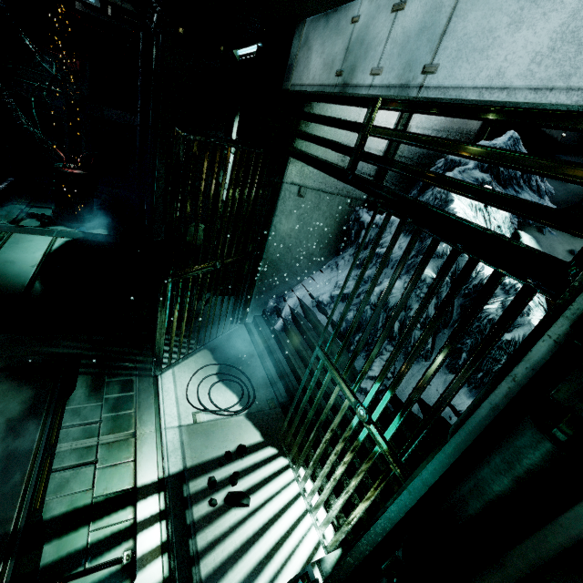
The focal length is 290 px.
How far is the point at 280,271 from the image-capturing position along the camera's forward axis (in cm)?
509

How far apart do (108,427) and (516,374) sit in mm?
3670

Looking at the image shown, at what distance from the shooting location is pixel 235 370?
4.37 metres

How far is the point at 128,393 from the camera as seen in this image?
3549 millimetres

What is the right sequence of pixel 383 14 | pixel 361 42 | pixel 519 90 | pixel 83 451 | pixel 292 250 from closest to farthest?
pixel 519 90, pixel 383 14, pixel 361 42, pixel 83 451, pixel 292 250

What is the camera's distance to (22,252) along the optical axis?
5.32 m

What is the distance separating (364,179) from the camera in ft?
7.75

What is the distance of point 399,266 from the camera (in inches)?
80.6

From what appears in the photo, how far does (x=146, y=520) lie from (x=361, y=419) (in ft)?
6.89

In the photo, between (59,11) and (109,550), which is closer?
(109,550)

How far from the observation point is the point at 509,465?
3.67 feet

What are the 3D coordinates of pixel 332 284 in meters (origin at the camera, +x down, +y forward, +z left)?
(-0.12, 4.95, -0.70)

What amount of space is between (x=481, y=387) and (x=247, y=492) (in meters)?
2.62

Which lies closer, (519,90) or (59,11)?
(519,90)

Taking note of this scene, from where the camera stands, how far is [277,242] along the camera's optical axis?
474cm

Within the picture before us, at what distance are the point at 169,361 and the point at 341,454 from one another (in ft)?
8.11

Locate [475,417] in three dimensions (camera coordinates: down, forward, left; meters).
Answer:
(0.52, 1.21, -0.77)

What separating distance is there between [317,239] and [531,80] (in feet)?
12.3

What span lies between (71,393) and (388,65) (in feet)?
14.5

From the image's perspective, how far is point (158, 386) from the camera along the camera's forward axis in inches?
148

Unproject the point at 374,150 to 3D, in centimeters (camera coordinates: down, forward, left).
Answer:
(-219, 454, -130)

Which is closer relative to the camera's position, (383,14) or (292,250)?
(383,14)

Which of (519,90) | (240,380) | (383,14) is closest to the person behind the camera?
(519,90)
